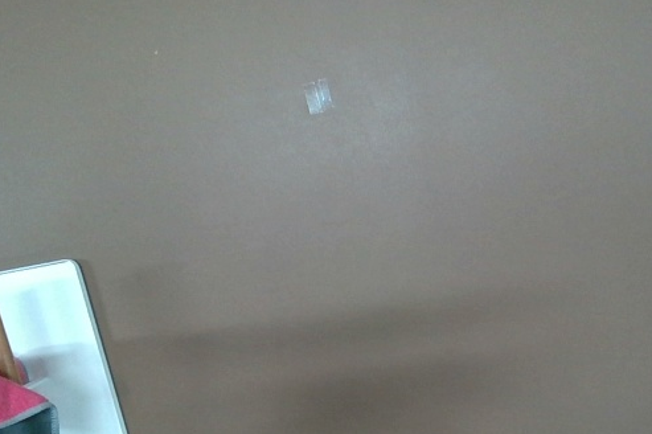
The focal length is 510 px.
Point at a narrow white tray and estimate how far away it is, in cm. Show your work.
Location: (42, 299)
Opposite edges: (30, 382), (106, 360)
Apparent size = sqrt((106 - 30)^2 + (382 - 360)^2) = 79 px
Actual size: about 8.8 cm
Depth = focal length * actual size / apparent size = 510 * 8.8 / 79 = 56.8 cm
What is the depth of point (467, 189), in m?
0.52
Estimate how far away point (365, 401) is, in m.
0.55
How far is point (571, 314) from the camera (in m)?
0.54
